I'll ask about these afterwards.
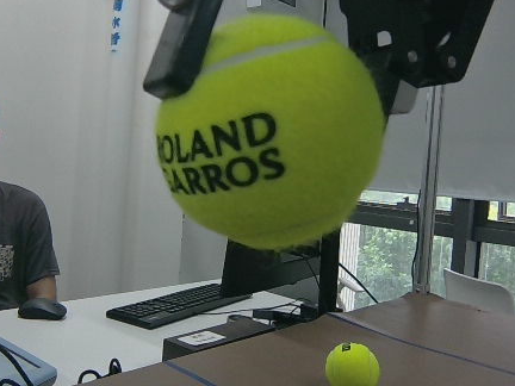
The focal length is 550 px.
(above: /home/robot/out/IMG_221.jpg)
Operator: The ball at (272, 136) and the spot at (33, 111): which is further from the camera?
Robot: the spot at (33, 111)
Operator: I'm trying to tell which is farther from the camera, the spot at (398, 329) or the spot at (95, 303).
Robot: the spot at (95, 303)
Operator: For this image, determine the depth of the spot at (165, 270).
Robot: 246 centimetres
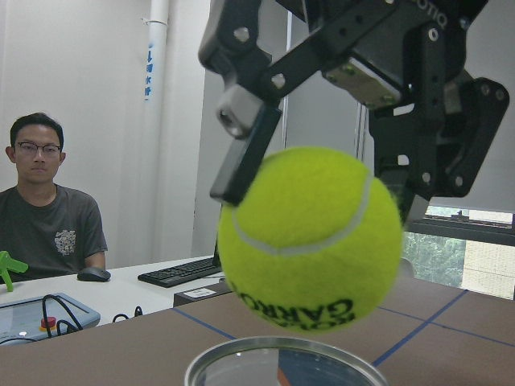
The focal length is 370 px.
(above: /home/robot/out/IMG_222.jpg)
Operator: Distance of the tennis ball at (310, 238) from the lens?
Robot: 12 centimetres
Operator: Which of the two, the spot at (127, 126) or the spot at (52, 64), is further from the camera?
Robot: the spot at (127, 126)
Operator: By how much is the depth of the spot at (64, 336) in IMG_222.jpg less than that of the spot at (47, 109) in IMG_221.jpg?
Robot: 192 centimetres
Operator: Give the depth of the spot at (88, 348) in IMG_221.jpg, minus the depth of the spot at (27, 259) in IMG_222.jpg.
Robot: -29 centimetres
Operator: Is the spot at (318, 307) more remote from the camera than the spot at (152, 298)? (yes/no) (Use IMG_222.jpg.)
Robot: no
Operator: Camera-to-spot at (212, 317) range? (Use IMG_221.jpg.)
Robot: 137 centimetres
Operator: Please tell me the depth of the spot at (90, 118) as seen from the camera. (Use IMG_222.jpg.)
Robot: 245 centimetres
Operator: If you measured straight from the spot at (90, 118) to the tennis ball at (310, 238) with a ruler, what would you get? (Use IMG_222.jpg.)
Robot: 263 centimetres
